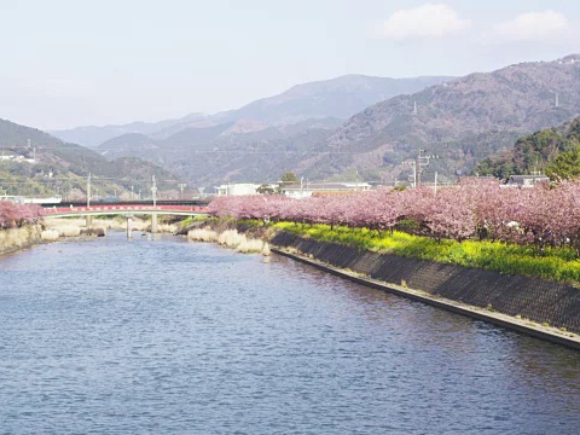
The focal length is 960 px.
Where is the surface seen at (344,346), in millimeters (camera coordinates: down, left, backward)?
(5800, -2476, -43473)

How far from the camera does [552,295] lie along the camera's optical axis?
1726 inches

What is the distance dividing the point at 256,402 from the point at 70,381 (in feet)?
26.6

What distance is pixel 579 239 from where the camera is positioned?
47.1 metres

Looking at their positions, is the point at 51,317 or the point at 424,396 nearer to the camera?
the point at 424,396

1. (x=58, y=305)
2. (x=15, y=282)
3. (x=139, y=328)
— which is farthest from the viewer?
(x=15, y=282)

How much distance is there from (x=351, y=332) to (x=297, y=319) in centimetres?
610

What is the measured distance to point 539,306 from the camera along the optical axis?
44898 mm

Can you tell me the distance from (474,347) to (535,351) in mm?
2801

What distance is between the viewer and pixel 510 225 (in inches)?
2781

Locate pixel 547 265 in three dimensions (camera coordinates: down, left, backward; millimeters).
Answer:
(2230, -12048, -45284)

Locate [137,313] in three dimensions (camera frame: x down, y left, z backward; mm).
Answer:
(5738, 9129, -57339)

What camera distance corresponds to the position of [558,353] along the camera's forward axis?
39.0 m

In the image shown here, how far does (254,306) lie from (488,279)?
50.4 feet

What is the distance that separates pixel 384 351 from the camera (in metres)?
41.7

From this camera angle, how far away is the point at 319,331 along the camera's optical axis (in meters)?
48.2

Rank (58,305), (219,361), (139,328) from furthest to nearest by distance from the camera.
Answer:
(58,305) → (139,328) → (219,361)

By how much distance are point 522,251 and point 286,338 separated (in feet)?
47.8

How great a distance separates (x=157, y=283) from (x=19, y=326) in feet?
91.8

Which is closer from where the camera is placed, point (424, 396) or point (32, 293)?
point (424, 396)

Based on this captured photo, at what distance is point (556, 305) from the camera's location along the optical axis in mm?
43248

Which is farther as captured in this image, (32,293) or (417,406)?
(32,293)

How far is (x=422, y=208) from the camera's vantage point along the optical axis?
6942cm
